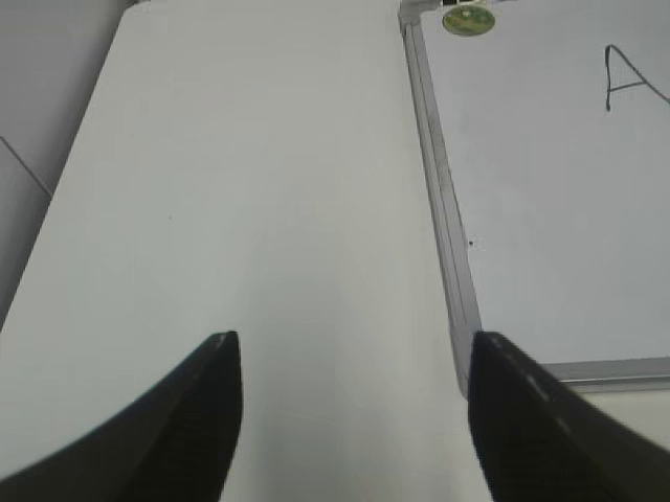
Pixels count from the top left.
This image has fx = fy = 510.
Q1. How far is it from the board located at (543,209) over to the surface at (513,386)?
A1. Approx. 32.8 centimeters.

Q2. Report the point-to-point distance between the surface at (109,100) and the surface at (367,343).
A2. Approx. 35.3 centimeters.

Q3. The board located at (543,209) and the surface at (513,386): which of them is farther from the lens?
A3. The board located at (543,209).

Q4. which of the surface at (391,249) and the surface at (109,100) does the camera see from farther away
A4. The surface at (109,100).

